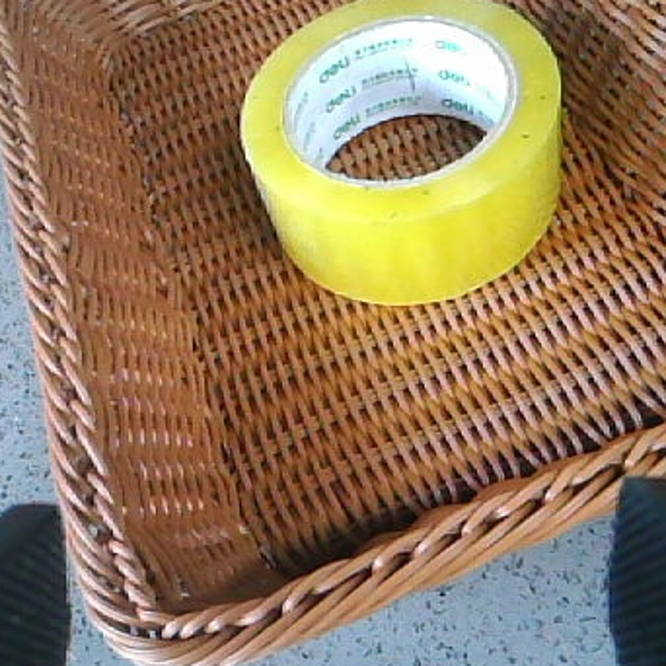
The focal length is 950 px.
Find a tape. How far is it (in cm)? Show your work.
Position in the image: (425, 238)
Edges: (244, 147), (559, 147)
Size in pixels = 559 - 244 = 315 px
True size ≈ 10.7 cm
Depth = focal length · true size / size in pixels = 950 · 10.7 / 315 = 32.3 cm
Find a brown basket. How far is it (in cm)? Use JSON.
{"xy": [287, 456], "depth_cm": 31.4}
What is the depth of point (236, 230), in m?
0.374
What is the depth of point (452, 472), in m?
0.302
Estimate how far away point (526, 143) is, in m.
0.308
